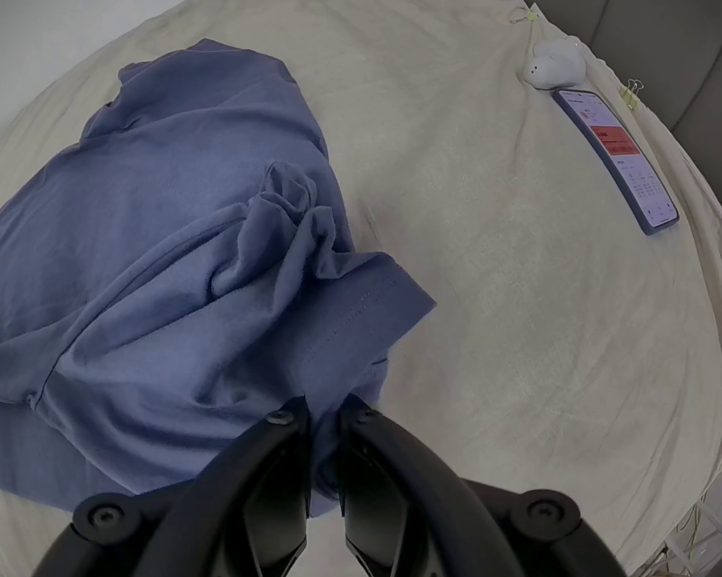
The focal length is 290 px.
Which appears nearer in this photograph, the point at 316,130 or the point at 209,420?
the point at 209,420

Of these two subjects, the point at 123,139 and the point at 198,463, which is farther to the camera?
the point at 123,139

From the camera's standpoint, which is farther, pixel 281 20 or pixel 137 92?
pixel 281 20

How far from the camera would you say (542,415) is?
124 millimetres

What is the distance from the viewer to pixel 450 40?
0.227 metres

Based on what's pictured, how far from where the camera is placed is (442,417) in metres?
0.125

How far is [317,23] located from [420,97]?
0.652ft

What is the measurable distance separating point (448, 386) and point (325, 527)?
0.089 meters

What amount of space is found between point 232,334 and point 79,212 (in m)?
0.184

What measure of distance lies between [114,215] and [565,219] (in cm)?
31.1

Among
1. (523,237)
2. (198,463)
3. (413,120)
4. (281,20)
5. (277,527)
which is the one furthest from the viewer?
(281,20)

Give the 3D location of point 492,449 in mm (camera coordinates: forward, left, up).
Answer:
(120, -65, -78)

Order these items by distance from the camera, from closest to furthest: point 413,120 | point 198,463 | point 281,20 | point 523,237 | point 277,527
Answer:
point 277,527 < point 198,463 < point 523,237 < point 413,120 < point 281,20

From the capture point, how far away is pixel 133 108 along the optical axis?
0.542ft

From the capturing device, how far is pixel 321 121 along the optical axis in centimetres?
18.0

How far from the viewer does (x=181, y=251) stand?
0.468ft

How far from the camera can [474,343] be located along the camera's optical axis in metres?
0.135

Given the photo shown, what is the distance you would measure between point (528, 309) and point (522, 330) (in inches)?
0.49

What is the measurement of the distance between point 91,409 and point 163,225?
128 mm

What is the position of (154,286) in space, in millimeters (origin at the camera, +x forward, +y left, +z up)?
(135, 114, 0)

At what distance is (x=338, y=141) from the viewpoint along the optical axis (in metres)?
0.174

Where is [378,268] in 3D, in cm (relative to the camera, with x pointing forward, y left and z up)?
(12.8, -0.8, 0.9)

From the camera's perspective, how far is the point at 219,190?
6.05 inches
